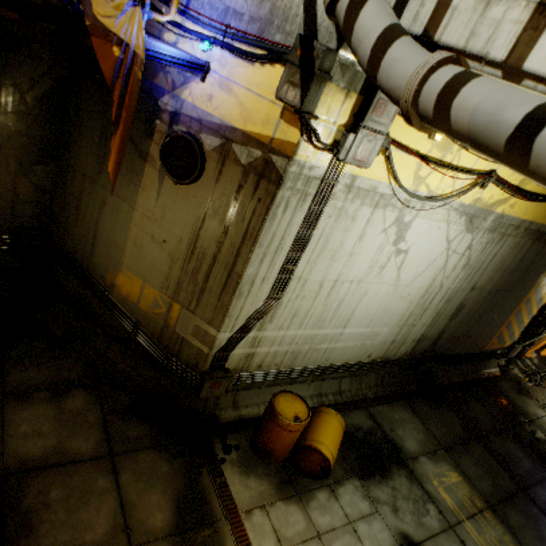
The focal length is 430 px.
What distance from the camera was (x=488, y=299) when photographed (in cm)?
1167

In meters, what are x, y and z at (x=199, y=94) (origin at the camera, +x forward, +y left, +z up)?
(6.40, 1.09, 2.66)

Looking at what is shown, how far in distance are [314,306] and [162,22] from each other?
17.6 ft

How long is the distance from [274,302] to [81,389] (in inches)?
155

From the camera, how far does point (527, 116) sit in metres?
2.76

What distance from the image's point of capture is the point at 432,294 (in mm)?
10116

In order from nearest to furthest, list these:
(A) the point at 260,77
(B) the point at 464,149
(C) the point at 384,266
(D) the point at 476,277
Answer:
(A) the point at 260,77
(B) the point at 464,149
(C) the point at 384,266
(D) the point at 476,277

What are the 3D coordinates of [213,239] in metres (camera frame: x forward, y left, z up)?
(7.06, 0.95, 0.56)

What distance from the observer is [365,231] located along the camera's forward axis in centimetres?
769

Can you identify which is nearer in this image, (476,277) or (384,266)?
(384,266)

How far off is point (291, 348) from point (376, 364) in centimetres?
312

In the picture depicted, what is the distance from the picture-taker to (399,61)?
3659 millimetres

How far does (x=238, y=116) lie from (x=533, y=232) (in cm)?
833

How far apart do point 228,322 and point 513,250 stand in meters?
7.60

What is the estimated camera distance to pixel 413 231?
8319 millimetres

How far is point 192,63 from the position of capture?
238 inches

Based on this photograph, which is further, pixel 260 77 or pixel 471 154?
pixel 471 154

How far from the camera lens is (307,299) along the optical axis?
8138mm

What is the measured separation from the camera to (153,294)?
800 centimetres

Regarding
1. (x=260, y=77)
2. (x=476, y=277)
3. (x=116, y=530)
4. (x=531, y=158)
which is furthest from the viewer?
(x=476, y=277)

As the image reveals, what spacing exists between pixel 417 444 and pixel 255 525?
4.84 meters

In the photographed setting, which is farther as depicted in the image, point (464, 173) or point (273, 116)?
point (464, 173)

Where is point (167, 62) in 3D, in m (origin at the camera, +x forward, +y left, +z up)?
(5.96, 1.46, 2.93)
